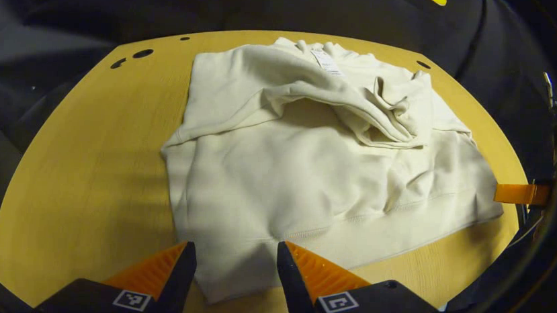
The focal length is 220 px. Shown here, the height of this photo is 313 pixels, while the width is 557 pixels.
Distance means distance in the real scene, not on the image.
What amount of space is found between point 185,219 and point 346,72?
41.2 centimetres

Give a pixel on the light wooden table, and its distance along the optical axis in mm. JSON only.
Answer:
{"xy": [93, 173], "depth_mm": 180}

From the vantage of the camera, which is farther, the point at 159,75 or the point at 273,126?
the point at 159,75

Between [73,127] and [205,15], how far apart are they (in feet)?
1.507

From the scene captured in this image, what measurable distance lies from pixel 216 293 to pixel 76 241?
15.5 cm

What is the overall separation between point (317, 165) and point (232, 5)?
0.519m

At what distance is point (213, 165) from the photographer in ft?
0.653

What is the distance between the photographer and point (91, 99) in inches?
10.47

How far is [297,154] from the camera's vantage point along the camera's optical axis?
213 mm

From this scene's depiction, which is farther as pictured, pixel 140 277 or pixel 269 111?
pixel 269 111

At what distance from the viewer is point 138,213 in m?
0.165

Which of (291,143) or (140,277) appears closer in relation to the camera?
(140,277)

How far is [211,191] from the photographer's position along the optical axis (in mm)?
181

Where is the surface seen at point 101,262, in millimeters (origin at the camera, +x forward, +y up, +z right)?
(123, -116, -155)

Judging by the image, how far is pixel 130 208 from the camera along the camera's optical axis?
0.546 ft

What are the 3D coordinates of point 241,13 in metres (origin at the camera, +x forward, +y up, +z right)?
(0.452, 0.433, -0.078)

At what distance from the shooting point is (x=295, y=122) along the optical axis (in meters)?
0.251

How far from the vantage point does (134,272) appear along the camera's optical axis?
7.7 cm
